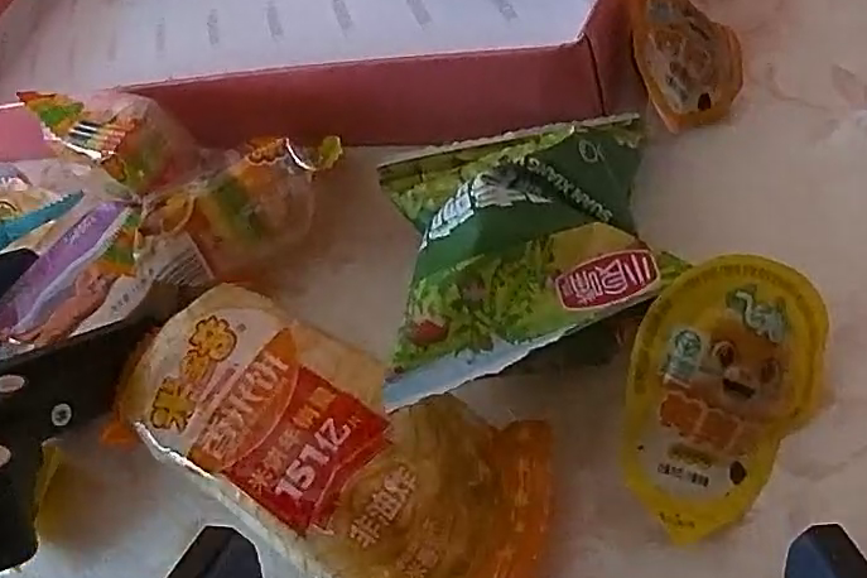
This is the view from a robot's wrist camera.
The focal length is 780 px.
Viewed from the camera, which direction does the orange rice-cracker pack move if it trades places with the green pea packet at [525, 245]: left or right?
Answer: right
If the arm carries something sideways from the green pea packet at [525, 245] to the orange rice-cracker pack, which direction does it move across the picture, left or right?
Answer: left
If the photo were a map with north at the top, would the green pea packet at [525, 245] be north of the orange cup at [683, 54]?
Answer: no
